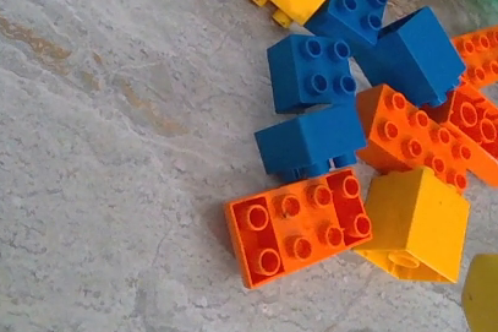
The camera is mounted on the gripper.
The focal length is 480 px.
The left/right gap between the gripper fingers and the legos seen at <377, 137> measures seven centimetres to the right.
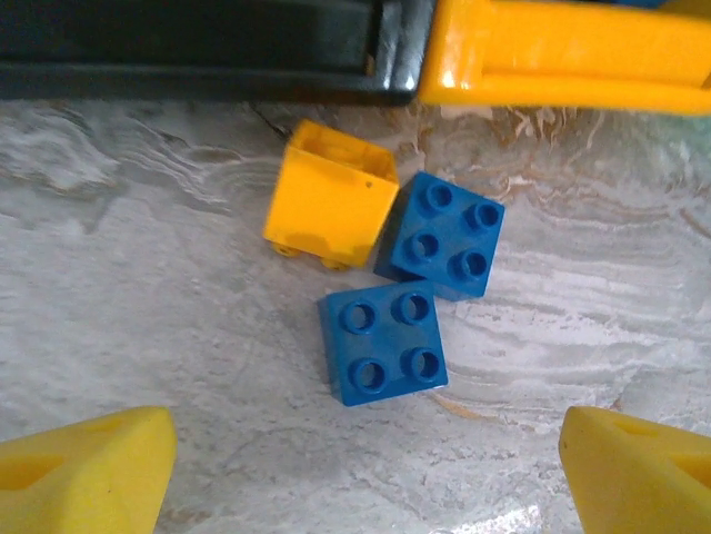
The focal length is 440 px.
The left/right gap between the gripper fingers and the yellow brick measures one centimetre to the left.
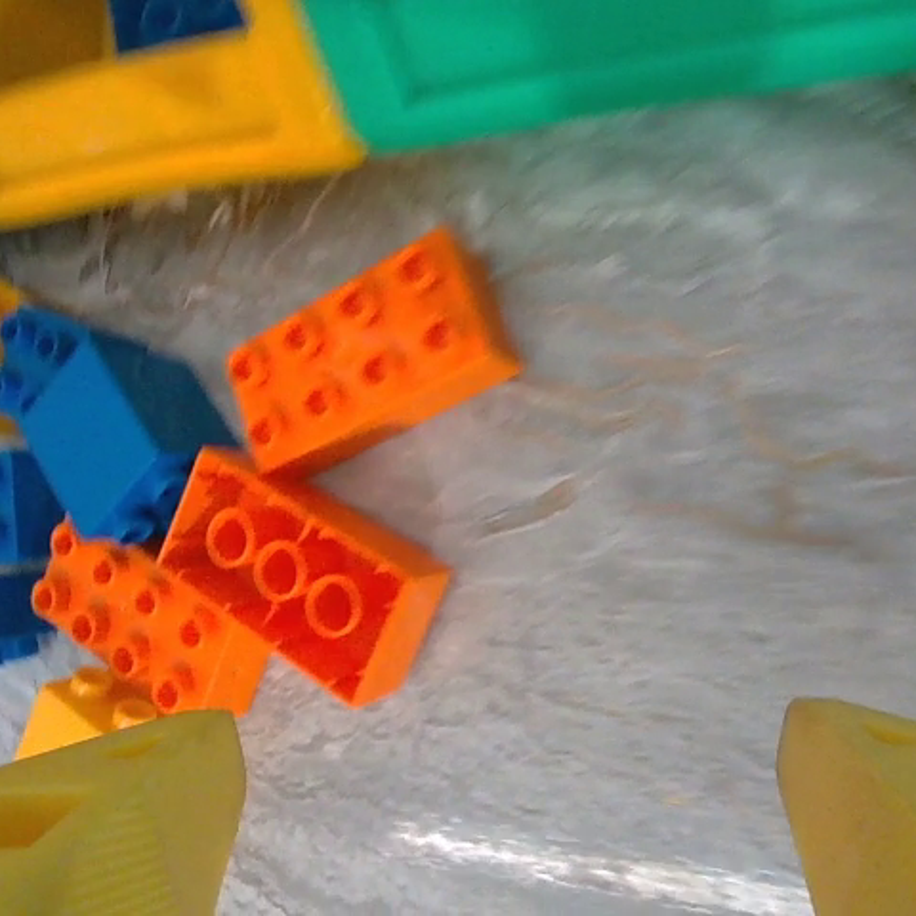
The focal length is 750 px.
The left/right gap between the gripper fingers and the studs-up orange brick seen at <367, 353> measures three centimetres to the left.
